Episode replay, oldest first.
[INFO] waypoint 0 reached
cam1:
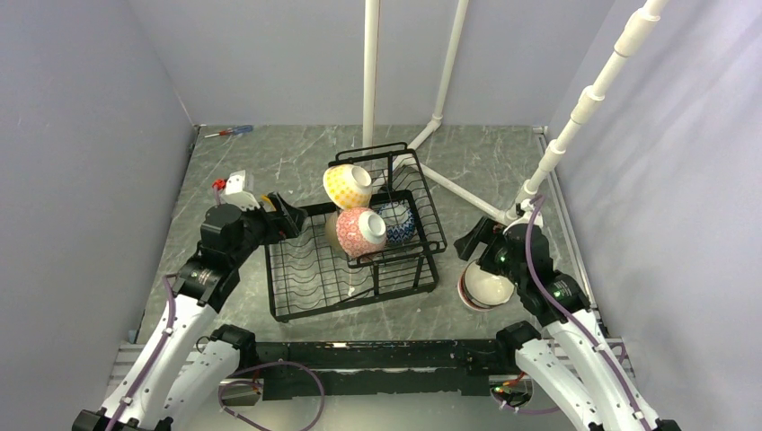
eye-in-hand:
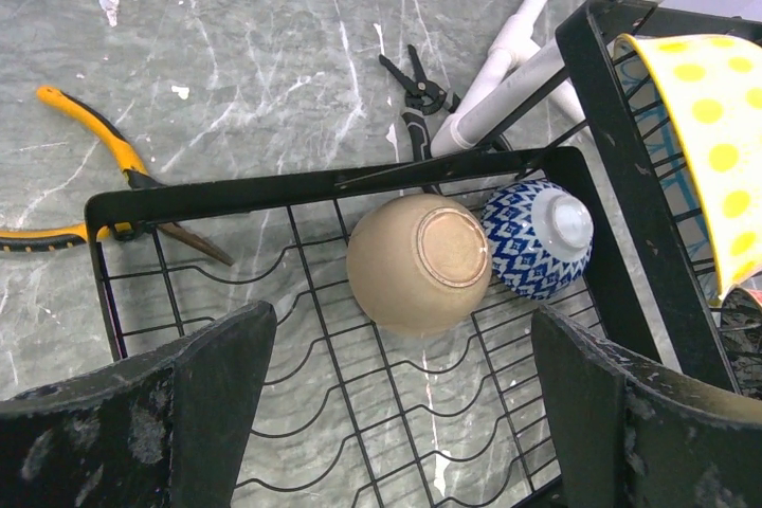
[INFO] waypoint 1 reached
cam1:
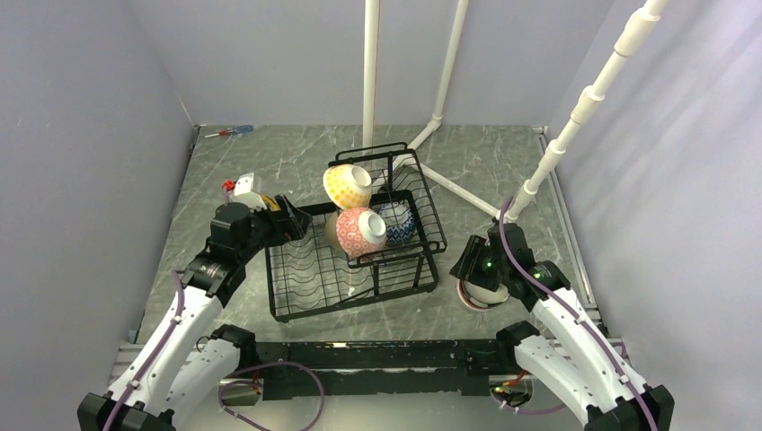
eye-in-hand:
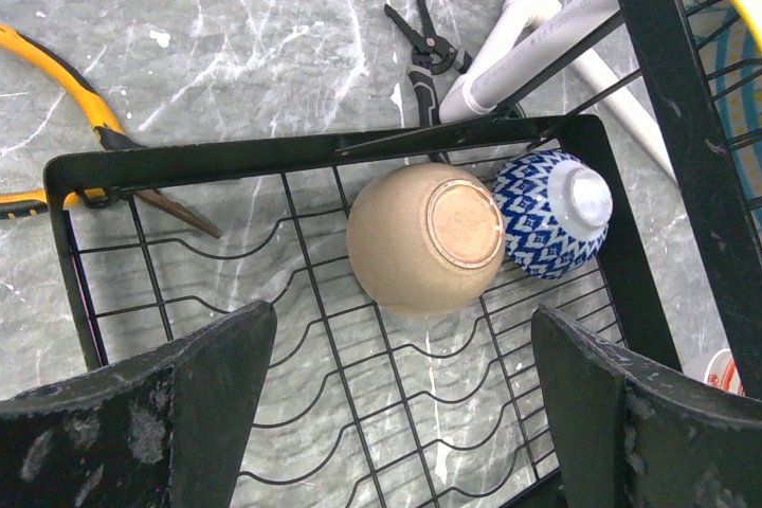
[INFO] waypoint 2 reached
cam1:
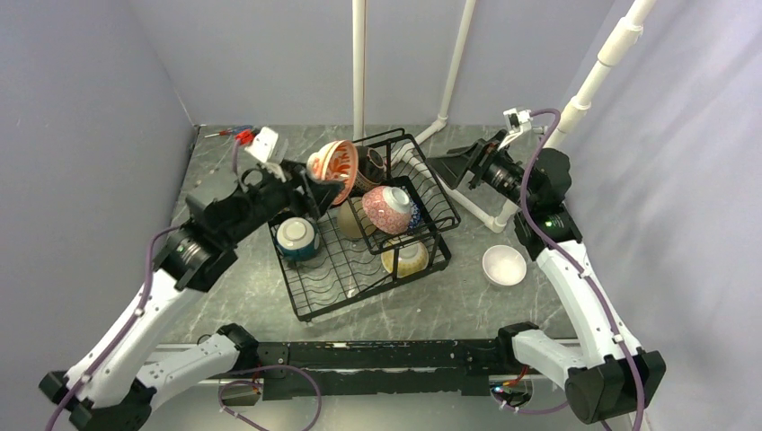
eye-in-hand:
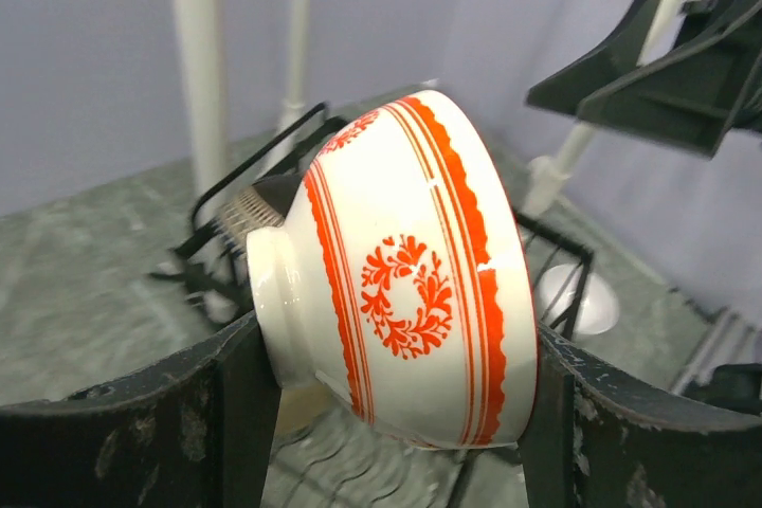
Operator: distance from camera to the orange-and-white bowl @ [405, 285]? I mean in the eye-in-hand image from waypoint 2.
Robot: 3.9 inches
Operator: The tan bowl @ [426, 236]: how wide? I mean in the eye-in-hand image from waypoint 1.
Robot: 4.2 inches
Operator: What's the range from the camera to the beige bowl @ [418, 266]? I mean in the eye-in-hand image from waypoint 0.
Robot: 12.1 inches
